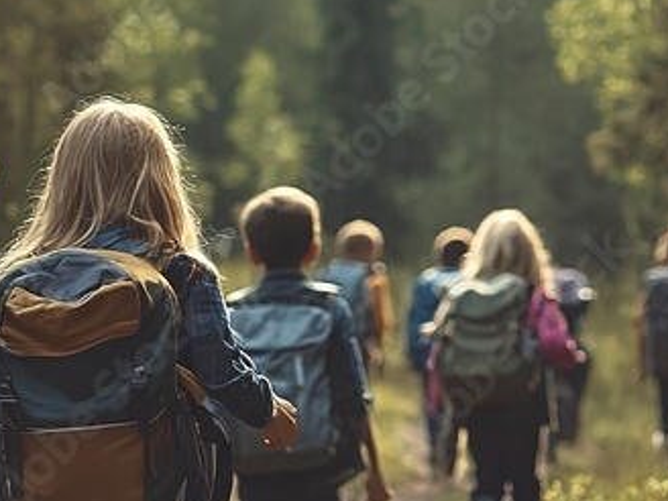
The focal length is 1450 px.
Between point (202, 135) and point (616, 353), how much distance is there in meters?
28.2

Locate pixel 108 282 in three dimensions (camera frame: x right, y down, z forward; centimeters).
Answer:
(-60, 8, 380)

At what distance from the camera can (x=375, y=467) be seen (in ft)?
19.7

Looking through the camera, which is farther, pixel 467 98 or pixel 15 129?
pixel 467 98

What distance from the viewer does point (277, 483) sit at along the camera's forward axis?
633cm

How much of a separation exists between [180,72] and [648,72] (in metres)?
24.3

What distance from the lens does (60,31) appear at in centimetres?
1882

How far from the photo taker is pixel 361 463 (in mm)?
6288

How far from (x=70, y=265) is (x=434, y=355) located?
441cm

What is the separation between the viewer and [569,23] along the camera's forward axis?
1067 inches

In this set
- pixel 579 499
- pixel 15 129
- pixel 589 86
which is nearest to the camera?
pixel 579 499

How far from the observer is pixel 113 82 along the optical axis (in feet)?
66.3

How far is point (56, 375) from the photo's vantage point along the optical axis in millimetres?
3803

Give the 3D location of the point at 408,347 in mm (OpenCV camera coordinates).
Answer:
(607, 797, 11894)

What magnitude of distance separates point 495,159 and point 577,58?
12.0m

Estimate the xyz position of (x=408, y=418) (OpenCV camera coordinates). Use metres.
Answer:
(0.85, 1.94, 16.67)

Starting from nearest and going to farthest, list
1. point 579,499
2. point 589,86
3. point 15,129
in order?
point 579,499 < point 15,129 < point 589,86

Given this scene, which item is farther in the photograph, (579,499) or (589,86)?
(589,86)

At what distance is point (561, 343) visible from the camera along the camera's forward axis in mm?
7970

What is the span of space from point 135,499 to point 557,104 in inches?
1385

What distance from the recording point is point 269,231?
620 cm

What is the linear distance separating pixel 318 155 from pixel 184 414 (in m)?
37.0
